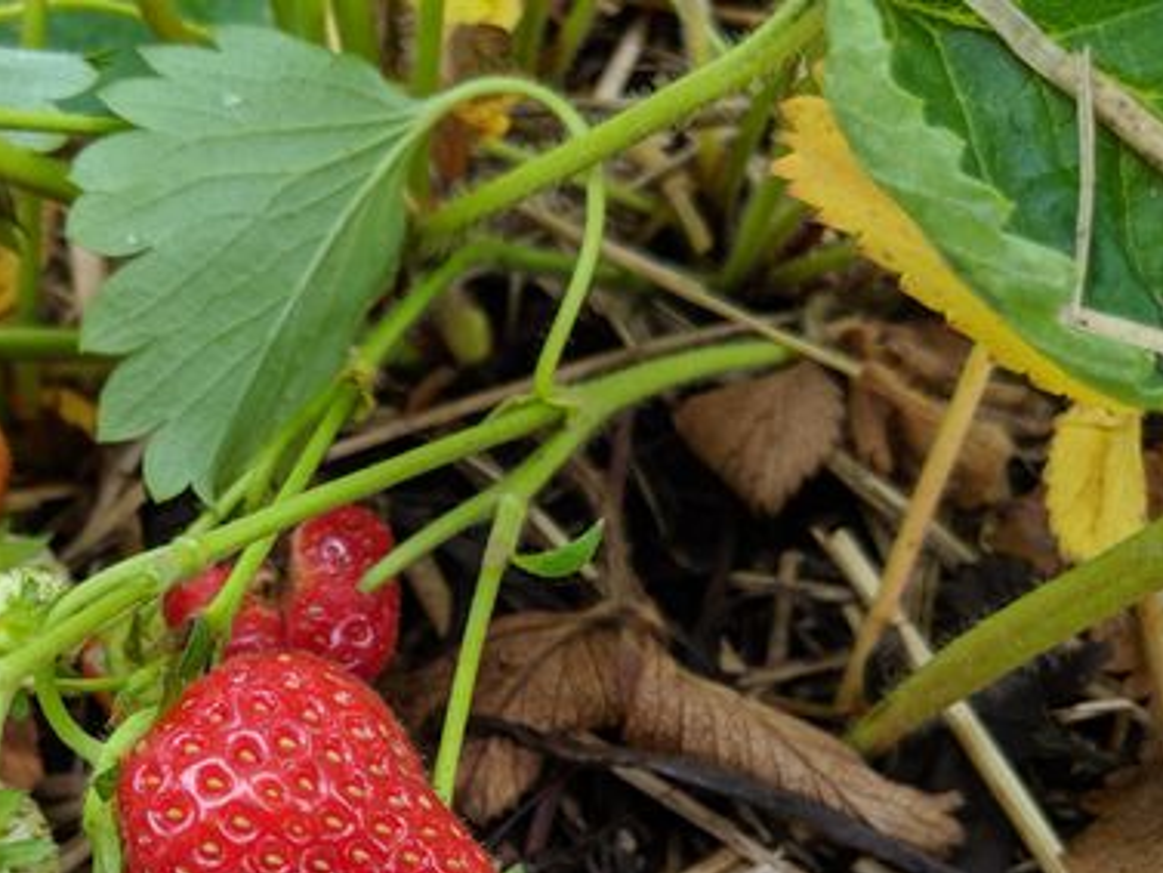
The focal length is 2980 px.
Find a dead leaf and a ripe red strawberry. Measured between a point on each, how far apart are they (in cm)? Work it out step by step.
Dead leaf: pixel (772, 751), depth ≈ 32.8 cm
Ripe red strawberry: pixel (294, 856), depth ≈ 25.8 cm
Difference in the image plane ≈ 5.3 cm
Depth difference = 32.8 − 25.8 = 7.0 cm
Total distance = √(difference in the image plane² + depth difference²) = √(5.3² + 7.0²) = 8.8 cm
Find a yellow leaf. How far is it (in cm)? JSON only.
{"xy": [902, 242], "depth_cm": 28.3}
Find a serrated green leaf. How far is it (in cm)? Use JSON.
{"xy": [235, 239], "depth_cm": 28.8}
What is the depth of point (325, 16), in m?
0.335
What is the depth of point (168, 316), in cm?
28.9
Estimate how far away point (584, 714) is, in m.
0.328
